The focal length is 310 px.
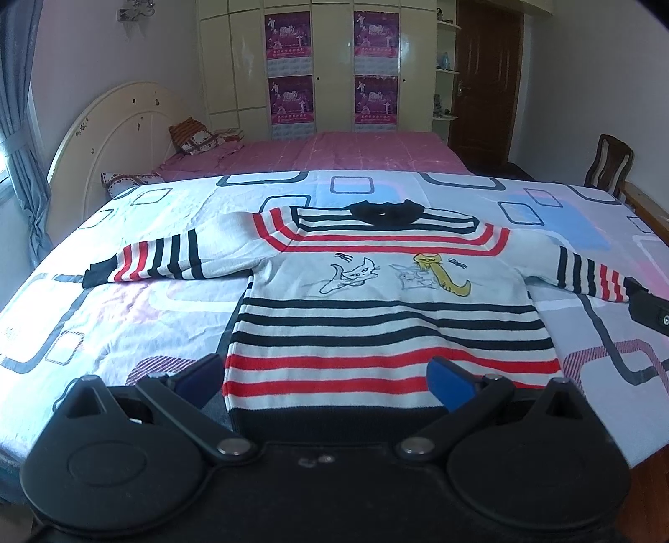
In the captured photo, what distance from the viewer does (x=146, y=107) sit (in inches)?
55.78

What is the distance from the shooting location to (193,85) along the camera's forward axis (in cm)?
200.5

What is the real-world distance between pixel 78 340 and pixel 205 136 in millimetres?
1977

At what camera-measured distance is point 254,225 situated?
1.870 feet

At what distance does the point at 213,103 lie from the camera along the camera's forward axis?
234.6 centimetres

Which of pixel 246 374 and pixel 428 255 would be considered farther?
pixel 428 255

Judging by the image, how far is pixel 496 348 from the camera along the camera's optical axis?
13.69 inches

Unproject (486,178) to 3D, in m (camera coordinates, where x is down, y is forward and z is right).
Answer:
(-0.311, 0.800, 0.471)

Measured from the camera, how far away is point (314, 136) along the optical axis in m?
1.992

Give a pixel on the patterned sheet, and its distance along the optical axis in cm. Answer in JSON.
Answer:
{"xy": [126, 318], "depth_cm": 40.0}

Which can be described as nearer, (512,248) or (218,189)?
(512,248)

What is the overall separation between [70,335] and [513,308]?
685 millimetres

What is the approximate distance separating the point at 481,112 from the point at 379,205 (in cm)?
319.2

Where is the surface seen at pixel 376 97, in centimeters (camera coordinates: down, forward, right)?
(-164.5, 236.5, 43.2)

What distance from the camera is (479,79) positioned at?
2522mm

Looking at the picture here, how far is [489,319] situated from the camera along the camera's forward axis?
38.6cm

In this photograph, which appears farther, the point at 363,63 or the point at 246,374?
the point at 363,63

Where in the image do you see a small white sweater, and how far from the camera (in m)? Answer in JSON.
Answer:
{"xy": [376, 288], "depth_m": 0.446}

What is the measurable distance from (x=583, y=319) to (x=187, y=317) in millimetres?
611
